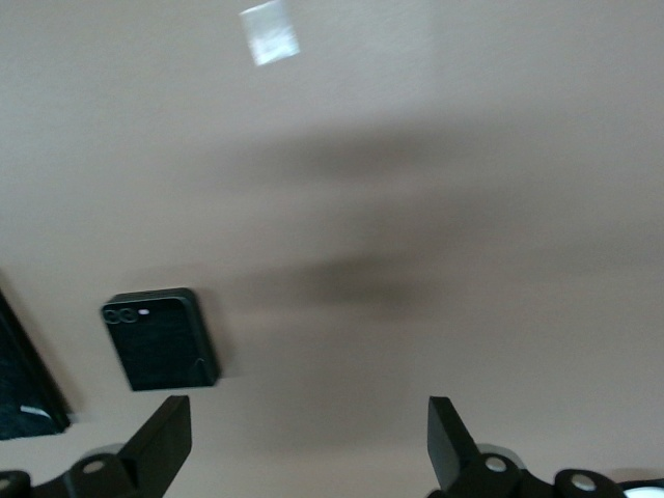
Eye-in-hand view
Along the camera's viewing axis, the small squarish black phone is 0.306 metres out.
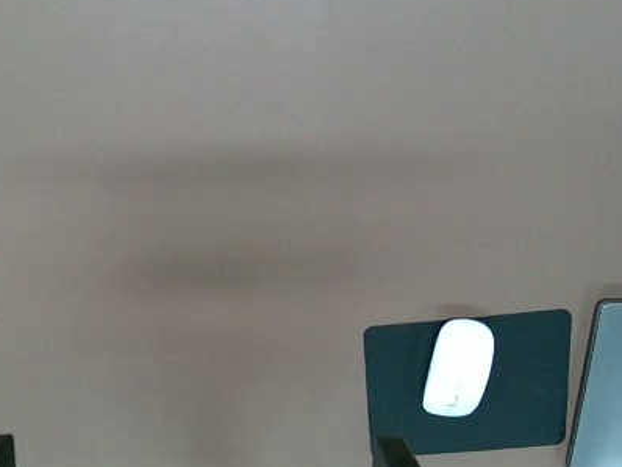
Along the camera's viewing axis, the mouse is 0.602 metres out.
